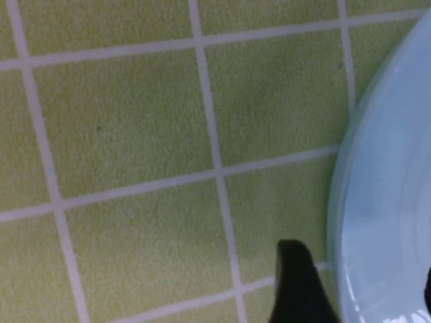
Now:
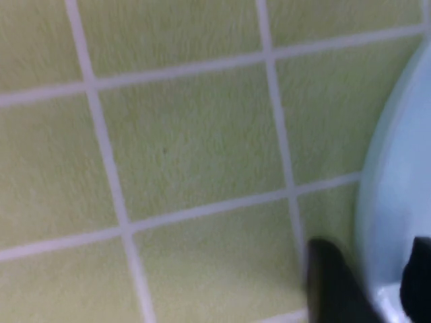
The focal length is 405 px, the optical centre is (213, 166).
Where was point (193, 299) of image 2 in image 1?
[125, 275]
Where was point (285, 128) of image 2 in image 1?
[214, 111]
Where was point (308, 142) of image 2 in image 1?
[236, 125]
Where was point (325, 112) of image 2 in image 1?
[251, 98]
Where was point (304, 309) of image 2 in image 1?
[232, 284]
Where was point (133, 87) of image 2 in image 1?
[65, 66]
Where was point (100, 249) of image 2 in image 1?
[30, 224]
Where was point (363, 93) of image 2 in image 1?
[286, 83]
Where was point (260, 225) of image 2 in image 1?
[190, 203]
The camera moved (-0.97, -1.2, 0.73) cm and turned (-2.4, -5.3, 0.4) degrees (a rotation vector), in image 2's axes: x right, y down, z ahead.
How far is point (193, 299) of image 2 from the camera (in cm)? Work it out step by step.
In image 1: (125, 275)
Lens distortion: small
Without the rotation = (125, 275) rotated by (2.4, 5.3, -0.4) degrees = (165, 256)
Parallax in y = 256 - 299 = -43 px
Pixels from centre = 256 - 166 = 90 px
Depth = (focal length * move down - pixels from centre * move ahead) / parallax = (405 * (-1.2) - 90 * 0.73) / (-43) = (-486 - 65.7) / (-43) = -551.7 / (-43) = 12.8 cm
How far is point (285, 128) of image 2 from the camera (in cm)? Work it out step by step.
In image 1: (214, 111)
Lens distortion: small
Without the rotation = (214, 111) rotated by (2.4, 5.3, -0.4) degrees = (251, 93)
Parallax in y = 93 - 128 = -35 px
Pixels from centre = 93 - 166 = -73 px
Depth = (focal length * move down - pixels from centre * move ahead) / parallax = (405 * (-1.2) - (-73) * 0.73) / (-35) = (-486 - (-53.29)) / (-35) = -432.71 / (-35) = 12.4 cm
